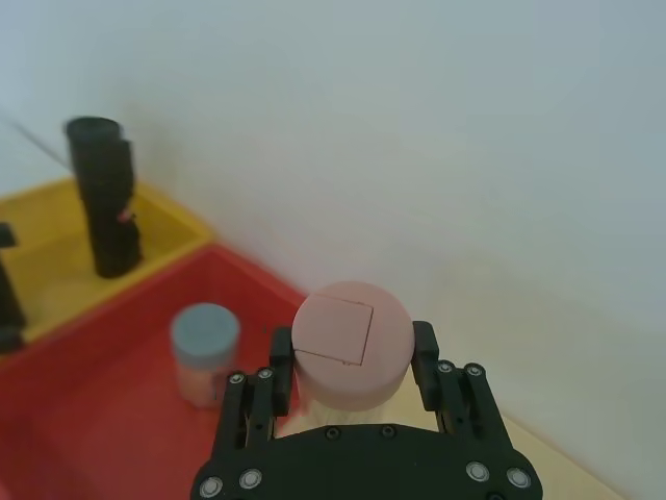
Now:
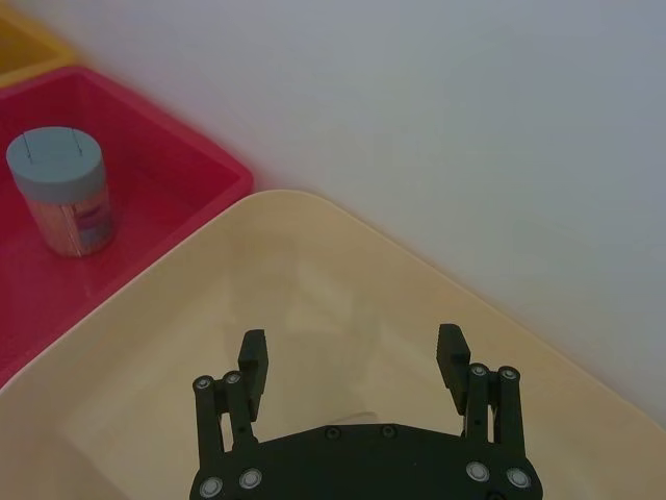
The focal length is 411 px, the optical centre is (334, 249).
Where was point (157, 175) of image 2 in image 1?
[266, 331]
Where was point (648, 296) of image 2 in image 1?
out of view
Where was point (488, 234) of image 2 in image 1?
[576, 407]
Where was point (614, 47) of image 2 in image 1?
out of view
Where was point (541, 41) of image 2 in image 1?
[610, 263]
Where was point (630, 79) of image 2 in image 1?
out of view
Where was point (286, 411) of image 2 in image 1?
out of view
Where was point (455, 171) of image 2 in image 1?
[539, 350]
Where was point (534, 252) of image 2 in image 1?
[625, 429]
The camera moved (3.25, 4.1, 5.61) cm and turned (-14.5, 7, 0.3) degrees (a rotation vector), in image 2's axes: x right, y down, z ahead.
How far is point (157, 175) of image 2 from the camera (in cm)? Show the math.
In image 1: (266, 331)
Lens distortion: small
Without the rotation = (266, 331) rotated by (14.5, -7, -0.3) degrees = (215, 227)
Parallax in x = 215 - 157 = 58 px
Pixels from centre = 215 - 334 = -119 px
Depth = (focal length × move right - pixels from centre × move ahead) / parallax = (411 × 3.25 - (-119) × 5.61) / 58 = (1335.75 - (-667.59)) / 58 = 2003.34 / 58 = 34.5 cm
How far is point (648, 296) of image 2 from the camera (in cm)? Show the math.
In image 1: out of view, so can't triangulate
Depth by eye ≈ 21.5 cm
